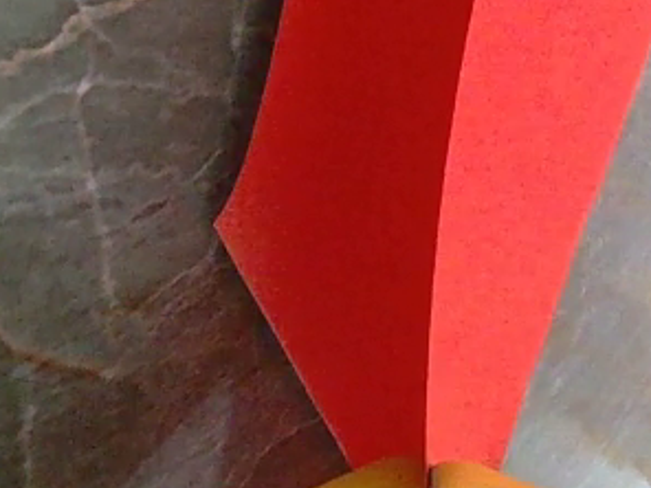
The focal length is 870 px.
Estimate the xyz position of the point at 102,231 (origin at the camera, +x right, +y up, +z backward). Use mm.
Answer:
(-19, 1, -78)

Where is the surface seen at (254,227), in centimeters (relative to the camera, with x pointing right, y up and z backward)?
(-0.7, 0.2, -8.9)

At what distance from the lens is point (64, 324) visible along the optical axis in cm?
8.0

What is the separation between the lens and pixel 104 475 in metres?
0.093

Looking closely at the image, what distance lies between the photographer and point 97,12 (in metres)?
0.068

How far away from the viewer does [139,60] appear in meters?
0.073

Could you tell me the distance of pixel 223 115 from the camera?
0.274 feet

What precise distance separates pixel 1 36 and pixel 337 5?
2.9 centimetres

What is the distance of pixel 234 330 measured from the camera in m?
0.100

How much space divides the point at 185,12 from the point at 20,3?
15 mm

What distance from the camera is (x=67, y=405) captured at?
84 mm

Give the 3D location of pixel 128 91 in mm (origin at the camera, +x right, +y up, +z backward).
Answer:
(-16, 13, -73)

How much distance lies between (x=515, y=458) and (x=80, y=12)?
195 millimetres

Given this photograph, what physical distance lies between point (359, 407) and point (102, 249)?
0.032m

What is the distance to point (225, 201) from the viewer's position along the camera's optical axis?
9.0cm

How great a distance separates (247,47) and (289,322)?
29mm

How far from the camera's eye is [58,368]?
8.1 cm

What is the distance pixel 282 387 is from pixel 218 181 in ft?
0.123
